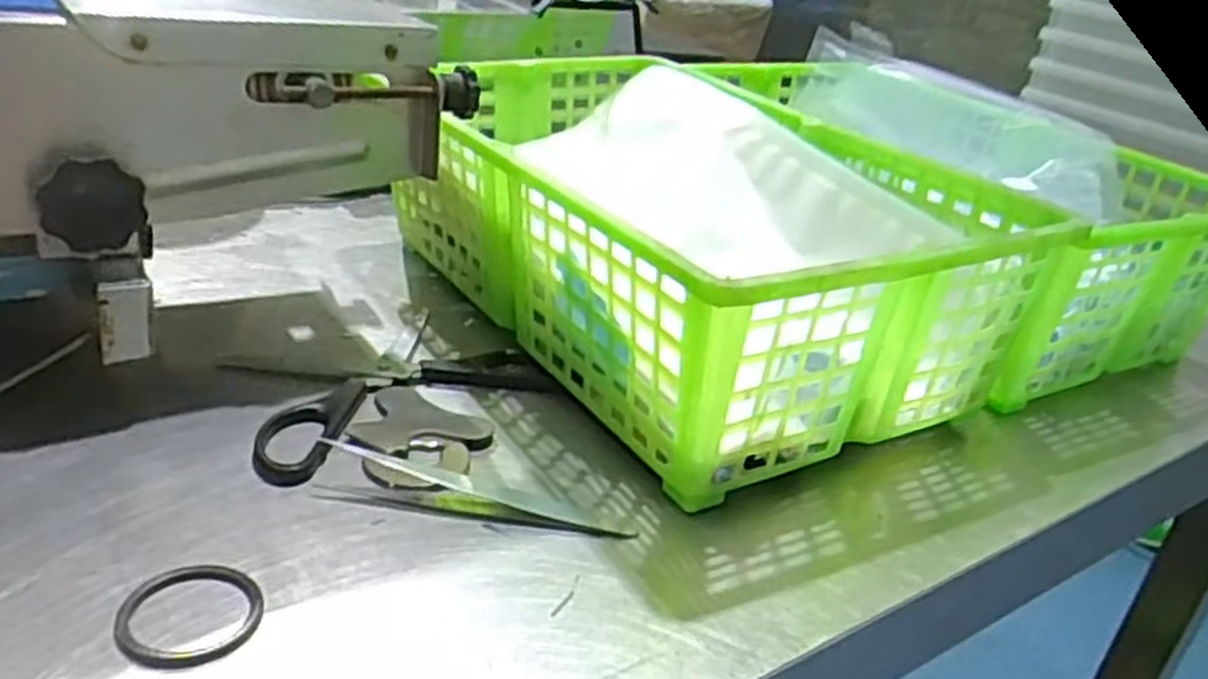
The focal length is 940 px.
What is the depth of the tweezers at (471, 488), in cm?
35.8
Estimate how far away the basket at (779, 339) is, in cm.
50.5
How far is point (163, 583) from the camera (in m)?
0.288
